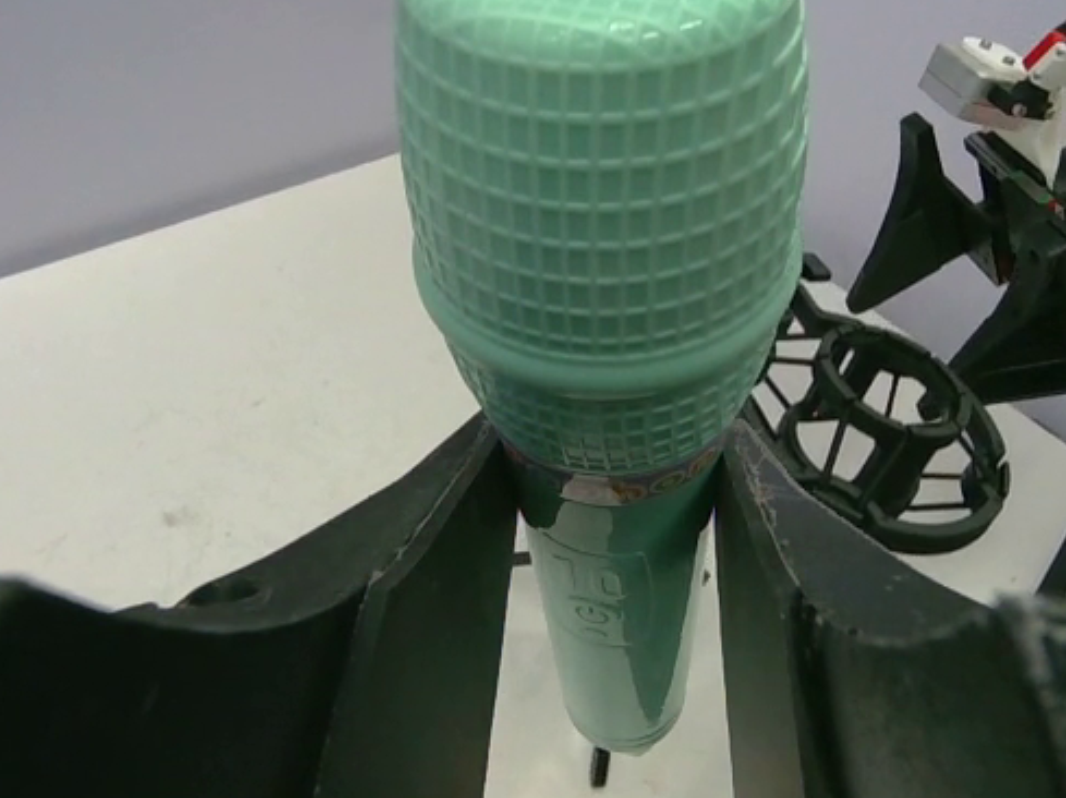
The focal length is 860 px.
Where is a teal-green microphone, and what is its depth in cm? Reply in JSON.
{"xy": [600, 53], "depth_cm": 6.8}
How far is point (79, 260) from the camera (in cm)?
65.3
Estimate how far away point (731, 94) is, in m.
0.073
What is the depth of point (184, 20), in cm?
62.5
